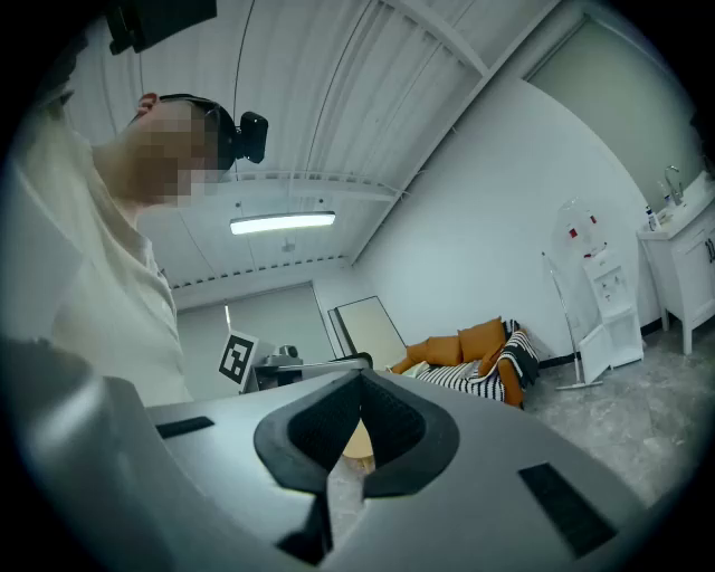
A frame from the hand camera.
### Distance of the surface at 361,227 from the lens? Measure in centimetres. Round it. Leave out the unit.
307

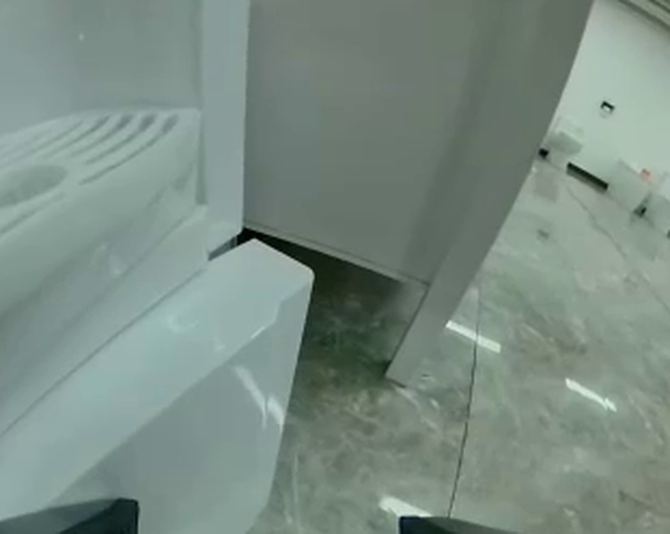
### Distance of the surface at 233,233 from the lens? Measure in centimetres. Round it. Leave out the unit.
15

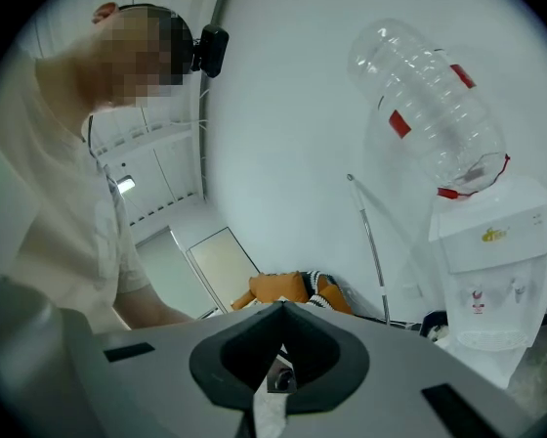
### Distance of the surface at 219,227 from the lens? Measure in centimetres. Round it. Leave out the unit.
312

